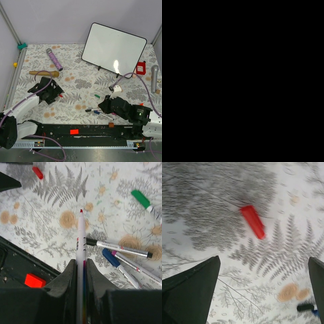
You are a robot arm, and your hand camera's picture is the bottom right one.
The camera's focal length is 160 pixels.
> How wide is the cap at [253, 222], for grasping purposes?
0.014 m
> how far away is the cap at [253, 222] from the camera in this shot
0.165 m
